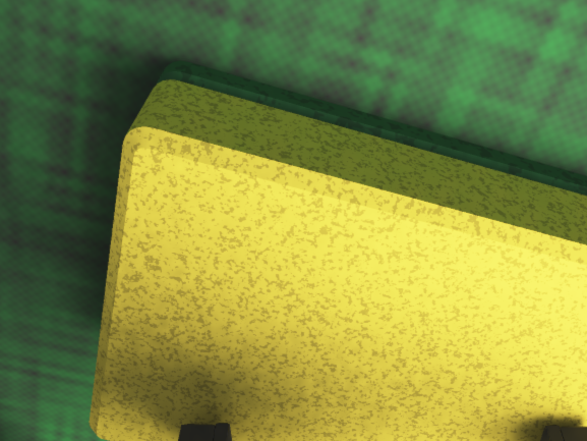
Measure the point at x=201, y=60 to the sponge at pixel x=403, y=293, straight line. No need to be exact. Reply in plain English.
I get 0.05 metres.
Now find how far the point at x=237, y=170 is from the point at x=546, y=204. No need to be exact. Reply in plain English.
Straight line: 0.05 metres.
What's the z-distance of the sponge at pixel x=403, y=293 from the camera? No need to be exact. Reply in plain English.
0.10 metres.
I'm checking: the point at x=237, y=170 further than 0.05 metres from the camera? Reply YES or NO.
YES
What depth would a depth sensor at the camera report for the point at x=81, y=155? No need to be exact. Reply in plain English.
It's 0.12 metres away.
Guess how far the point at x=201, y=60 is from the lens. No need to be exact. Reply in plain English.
Its depth is about 0.11 metres.
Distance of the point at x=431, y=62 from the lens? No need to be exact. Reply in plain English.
Somewhere near 0.10 metres.
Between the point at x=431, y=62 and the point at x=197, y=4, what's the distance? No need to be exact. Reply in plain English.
It comes to 0.04 metres.
